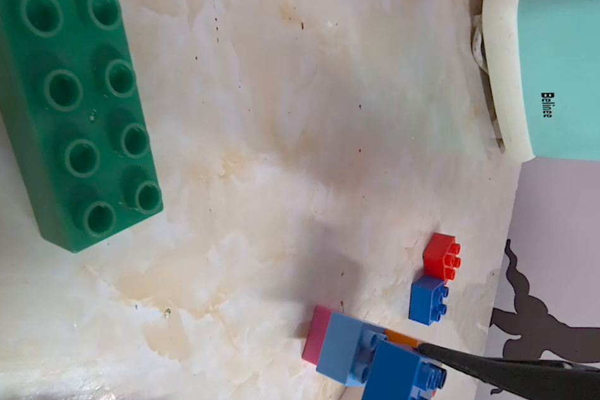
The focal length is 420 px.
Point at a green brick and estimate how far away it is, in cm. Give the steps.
Position in the image: (45, 26)
Opposite edges: (5, 125), (135, 81)
Apparent size = √((135 - 5)² + (125 - 81)²) = 137 px
Physical size ≈ 3.4 cm
Distance from the camera = focal length × physical size / apparent size = 420 × 3.4 / 137 = 10.4 cm
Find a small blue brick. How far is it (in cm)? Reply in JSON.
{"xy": [403, 378], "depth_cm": 18.2}
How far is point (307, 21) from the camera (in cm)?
20.5
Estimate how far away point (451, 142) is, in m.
0.402
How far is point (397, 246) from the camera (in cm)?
33.6
